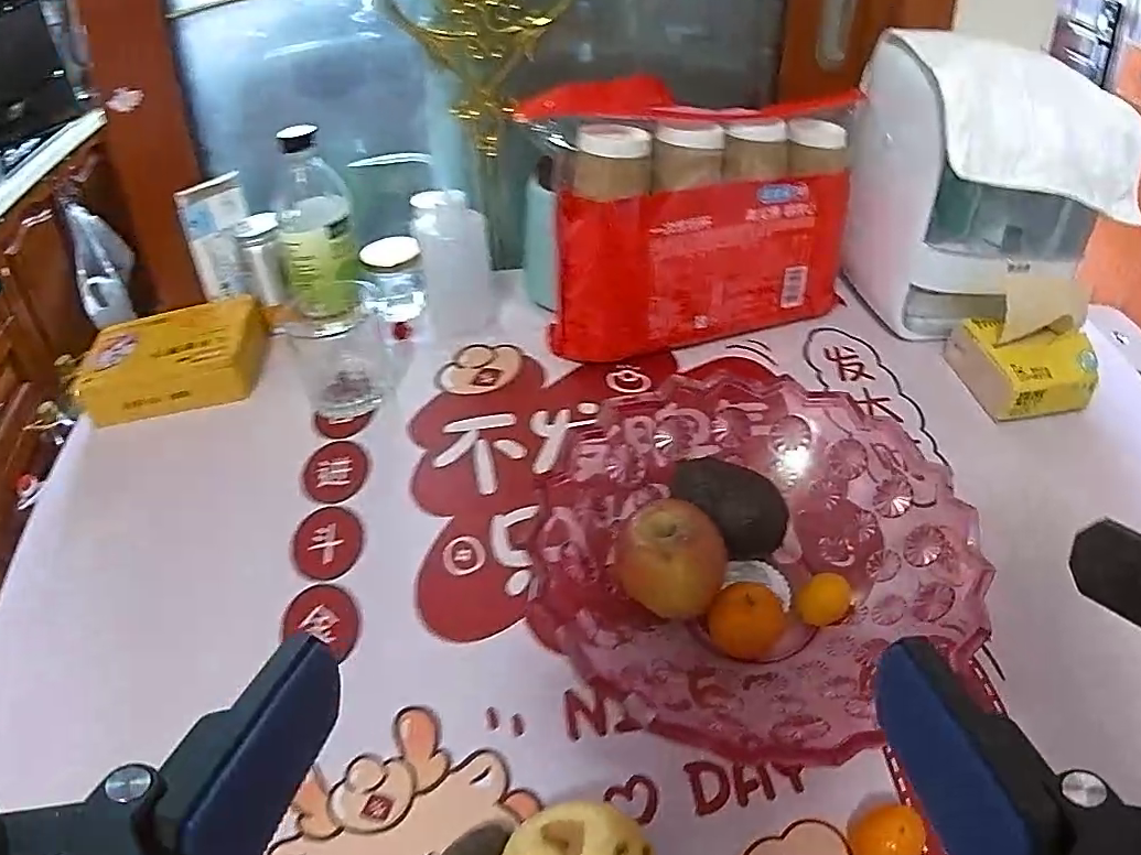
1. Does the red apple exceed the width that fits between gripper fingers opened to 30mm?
Yes
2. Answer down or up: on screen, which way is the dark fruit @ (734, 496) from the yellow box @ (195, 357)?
Down
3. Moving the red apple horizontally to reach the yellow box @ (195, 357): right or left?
Left
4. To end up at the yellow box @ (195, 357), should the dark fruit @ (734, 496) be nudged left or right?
Left
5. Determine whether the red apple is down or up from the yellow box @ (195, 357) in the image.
Down
